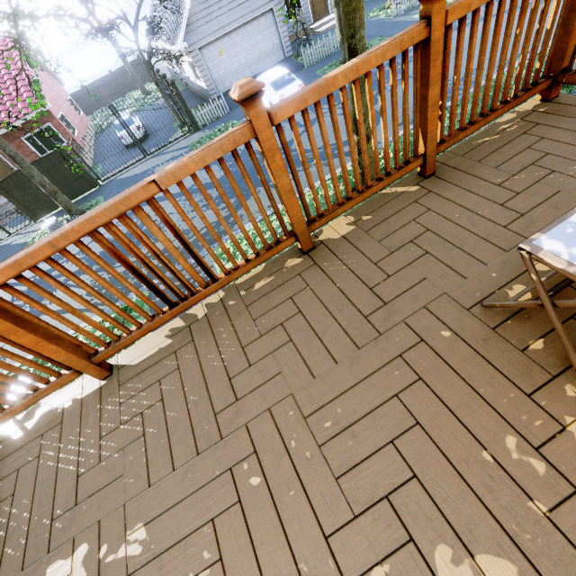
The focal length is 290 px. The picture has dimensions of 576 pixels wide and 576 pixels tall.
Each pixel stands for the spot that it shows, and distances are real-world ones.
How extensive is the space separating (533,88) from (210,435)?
3.23 meters

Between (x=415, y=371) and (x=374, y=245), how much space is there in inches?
35.4

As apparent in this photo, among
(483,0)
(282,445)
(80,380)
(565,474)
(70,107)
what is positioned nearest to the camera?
(565,474)

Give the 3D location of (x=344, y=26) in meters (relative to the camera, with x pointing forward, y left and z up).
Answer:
(5.84, -1.14, 5.30)

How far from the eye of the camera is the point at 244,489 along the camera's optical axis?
1319mm

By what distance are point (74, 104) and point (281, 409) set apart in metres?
33.7

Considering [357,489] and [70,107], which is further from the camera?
[70,107]

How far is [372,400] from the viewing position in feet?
4.50

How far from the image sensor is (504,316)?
141 centimetres

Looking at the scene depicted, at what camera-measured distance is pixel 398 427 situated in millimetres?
1271

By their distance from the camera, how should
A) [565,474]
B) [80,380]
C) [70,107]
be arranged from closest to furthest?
[565,474]
[80,380]
[70,107]

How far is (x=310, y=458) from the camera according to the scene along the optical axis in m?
1.31

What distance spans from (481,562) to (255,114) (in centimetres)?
200

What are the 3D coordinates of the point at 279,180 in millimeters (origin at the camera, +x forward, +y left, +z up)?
(1685, 50, 629)

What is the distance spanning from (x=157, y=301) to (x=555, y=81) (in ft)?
29.8

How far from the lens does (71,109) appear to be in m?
22.9

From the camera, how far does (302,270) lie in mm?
2035

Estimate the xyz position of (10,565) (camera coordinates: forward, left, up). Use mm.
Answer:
(1450, 1398, -1398)

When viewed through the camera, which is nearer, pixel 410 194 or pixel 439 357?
pixel 439 357

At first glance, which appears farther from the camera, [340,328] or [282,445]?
[340,328]

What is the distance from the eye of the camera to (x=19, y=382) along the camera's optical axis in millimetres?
1787

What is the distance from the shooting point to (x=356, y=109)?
5.48ft

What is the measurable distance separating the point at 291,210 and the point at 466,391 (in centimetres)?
136
